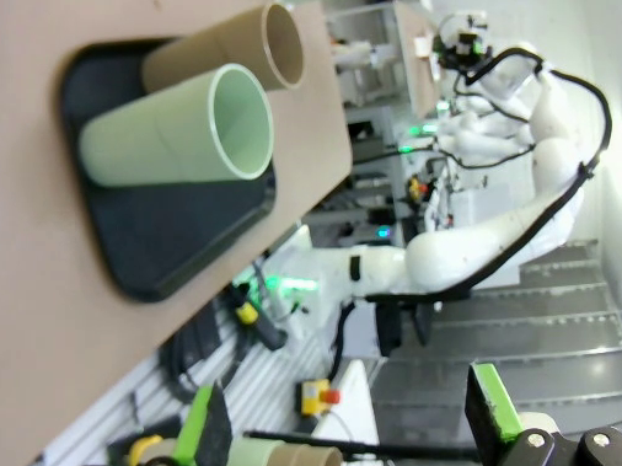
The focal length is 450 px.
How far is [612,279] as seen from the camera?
406.5 centimetres

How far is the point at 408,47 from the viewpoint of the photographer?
2.000 m

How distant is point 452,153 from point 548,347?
8.689 feet

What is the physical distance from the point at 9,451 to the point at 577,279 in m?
5.219

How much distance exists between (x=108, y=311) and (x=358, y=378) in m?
0.968

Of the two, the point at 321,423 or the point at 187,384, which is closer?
the point at 187,384

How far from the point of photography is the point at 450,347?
166.28 inches

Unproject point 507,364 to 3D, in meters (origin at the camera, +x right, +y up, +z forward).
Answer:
(1.815, -1.231, 3.759)

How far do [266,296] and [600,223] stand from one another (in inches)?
196.26

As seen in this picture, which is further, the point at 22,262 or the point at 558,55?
the point at 558,55

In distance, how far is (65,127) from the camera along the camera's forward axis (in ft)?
1.112

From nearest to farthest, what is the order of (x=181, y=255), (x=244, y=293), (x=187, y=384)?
(x=181, y=255)
(x=187, y=384)
(x=244, y=293)

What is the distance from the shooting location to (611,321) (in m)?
3.647

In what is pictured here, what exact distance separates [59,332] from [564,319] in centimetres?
462.1

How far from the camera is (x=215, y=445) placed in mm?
120

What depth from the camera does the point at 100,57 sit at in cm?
37.9

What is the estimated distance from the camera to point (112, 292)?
394mm

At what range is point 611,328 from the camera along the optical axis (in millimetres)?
3574

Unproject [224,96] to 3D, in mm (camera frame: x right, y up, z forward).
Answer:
(-72, 112, 353)

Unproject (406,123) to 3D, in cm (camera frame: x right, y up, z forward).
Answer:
(51.3, 58.6, 231.7)

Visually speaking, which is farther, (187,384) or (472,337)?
(472,337)

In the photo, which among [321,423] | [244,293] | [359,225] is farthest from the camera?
[359,225]

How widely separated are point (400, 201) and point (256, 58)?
77.59 inches
